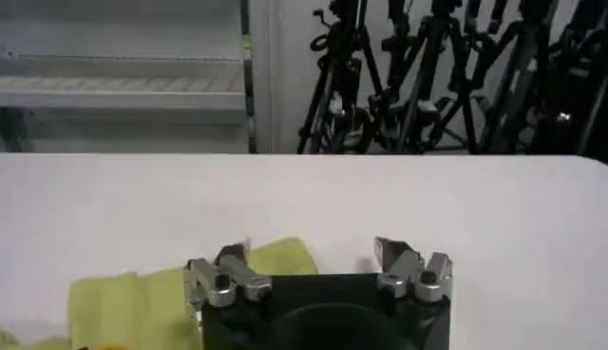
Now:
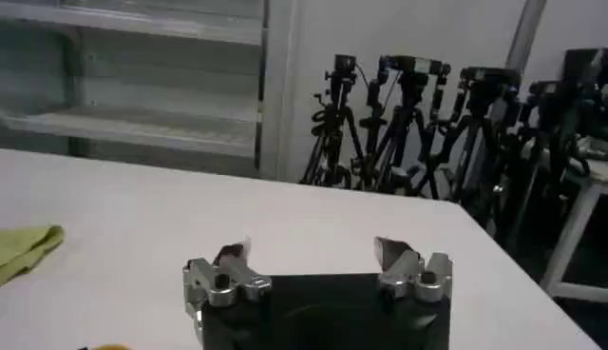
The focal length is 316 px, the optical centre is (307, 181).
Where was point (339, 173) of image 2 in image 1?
[357, 117]
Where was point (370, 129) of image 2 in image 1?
[395, 53]
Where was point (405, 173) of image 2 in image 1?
[433, 107]
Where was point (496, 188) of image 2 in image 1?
[562, 116]
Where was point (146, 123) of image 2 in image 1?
[89, 75]
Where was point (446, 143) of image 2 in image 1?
[480, 63]
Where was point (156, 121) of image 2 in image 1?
[102, 71]
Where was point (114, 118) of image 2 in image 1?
[42, 73]
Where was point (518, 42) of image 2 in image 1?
out of view
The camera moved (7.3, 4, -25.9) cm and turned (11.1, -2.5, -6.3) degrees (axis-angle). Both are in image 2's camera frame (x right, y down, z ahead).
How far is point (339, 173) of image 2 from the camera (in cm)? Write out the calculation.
Match in image 1: (357, 117)
Lens distortion: small
With the camera's turn undone = (357, 117) rotated by (-11.1, 2.5, 6.3) degrees = (374, 185)
Shift in x = 374 - 339 = 35 px
Pixels from centre = 374 - 307 = 67 px
Depth = (focal length × move right - pixels from centre × move ahead) / shift = (316 × 7.3 - 67 × (-25.9)) / 35 = (2306.8 - (-1735.3)) / 35 = 4042.1 / 35 = 115.5 cm
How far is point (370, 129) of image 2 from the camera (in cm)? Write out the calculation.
Match in image 1: (395, 53)
Lens distortion: small
With the camera's turn undone = (395, 53) rotated by (-11.1, 2.5, 6.3) degrees = (415, 129)
Shift in x = 415 - 370 = 45 px
Pixels from centre = 415 - 307 = 108 px
Depth = (focal length × move right - pixels from centre × move ahead) / shift = (316 × 7.3 - 108 × (-25.9)) / 45 = (2306.8 - (-2797.2)) / 45 = 5104 / 45 = 113.4 cm
